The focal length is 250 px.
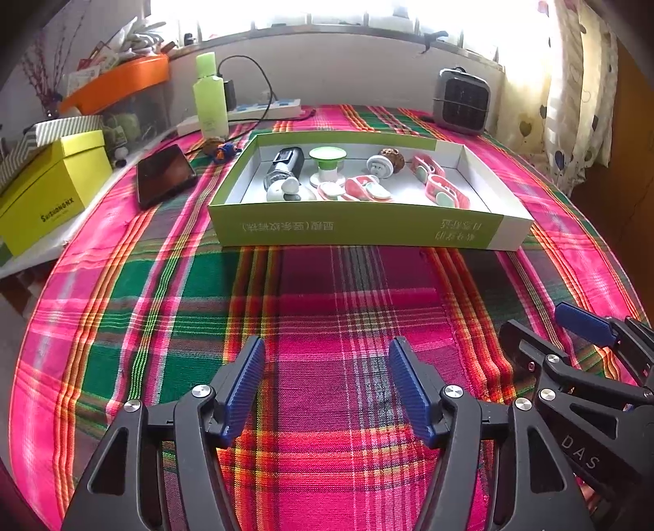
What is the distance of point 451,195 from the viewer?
0.19m

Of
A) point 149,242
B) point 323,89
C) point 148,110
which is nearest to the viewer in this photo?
point 149,242

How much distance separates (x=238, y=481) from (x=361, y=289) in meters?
0.12

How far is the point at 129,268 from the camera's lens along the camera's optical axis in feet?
0.53

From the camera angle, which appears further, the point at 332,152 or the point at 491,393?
the point at 332,152

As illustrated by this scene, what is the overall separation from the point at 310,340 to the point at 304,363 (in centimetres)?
1.3

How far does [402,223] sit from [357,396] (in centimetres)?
10.7

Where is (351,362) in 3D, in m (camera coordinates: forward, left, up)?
(0.121, -0.012, -0.042)

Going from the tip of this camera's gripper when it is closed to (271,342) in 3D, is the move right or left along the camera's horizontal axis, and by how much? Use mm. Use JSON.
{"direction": "left", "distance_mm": 29}

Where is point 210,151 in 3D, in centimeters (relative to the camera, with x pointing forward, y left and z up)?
(27.2, 15.2, 16.4)

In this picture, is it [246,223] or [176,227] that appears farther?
[176,227]

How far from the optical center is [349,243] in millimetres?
168

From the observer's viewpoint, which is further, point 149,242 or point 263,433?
point 149,242

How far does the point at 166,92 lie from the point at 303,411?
29.51 inches

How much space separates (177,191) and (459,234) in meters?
0.27

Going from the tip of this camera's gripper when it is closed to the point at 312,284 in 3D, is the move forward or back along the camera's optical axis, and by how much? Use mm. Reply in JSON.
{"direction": "forward", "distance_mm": 21}

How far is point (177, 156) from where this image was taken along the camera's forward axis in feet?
0.90

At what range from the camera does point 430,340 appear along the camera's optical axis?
127 mm

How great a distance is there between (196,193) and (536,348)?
0.30 m

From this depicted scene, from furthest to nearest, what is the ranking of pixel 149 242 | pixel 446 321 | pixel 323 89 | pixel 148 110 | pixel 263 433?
1. pixel 323 89
2. pixel 148 110
3. pixel 149 242
4. pixel 446 321
5. pixel 263 433

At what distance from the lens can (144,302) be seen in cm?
14.2

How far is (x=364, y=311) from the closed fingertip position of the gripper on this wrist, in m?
0.03

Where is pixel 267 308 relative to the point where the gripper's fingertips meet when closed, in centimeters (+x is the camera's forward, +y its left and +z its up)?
(1.0, 3.4, 1.7)

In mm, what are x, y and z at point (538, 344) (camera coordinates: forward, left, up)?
(92, -108, -34)

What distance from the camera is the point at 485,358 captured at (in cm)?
11.7

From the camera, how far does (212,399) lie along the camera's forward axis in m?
0.07

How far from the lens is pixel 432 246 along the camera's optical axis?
6.80 inches
